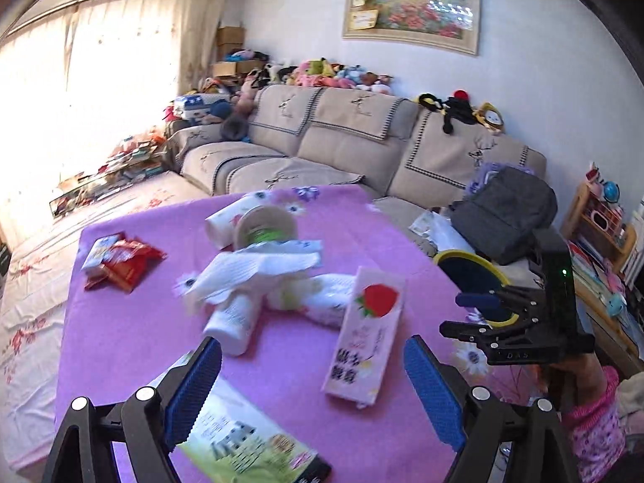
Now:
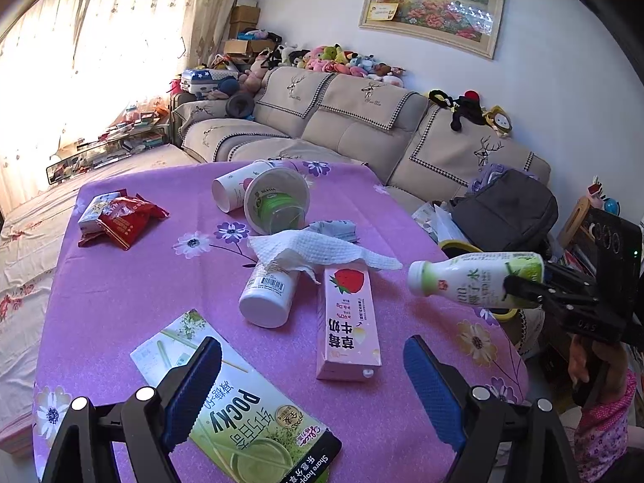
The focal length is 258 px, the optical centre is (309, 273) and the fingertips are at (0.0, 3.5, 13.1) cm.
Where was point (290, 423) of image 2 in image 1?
[283, 450]
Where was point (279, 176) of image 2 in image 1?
[267, 212]
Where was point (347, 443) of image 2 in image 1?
[339, 465]
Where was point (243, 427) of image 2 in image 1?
[240, 454]
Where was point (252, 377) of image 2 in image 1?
[247, 410]
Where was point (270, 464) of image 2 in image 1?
out of view
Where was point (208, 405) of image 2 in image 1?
[208, 436]
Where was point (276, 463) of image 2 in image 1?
out of view
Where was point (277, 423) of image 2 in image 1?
[270, 450]
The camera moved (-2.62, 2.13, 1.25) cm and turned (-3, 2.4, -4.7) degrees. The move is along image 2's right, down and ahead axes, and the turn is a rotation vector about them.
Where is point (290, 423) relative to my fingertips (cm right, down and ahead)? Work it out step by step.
Match in image 1: (283, 450)
Lens distortion: too large to triangulate
Depth by eye ≈ 16.7 cm
Right of the camera ≈ -1.4 cm
Down from the camera ≈ 11.1 cm
Offset = (right, down, depth) - fingertips = (-1.4, 11.1, 16.7) - (0.0, 3.5, 13.1) = (-1.4, 7.6, 3.6) cm
Between the fingers? no
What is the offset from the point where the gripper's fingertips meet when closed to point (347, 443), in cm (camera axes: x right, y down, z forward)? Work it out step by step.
Match in image 1: (339, 465)
Lens distortion: too large to triangulate
Depth by eye ≈ 17.8 cm
Right of the camera ≈ 3.2 cm
Down from the camera ≈ 14.1 cm
Offset = (right, down, depth) - fingertips = (3.2, 14.1, 17.8) - (0.0, 3.5, 13.1) = (3.2, 10.6, 4.7) cm
Between the fingers? no
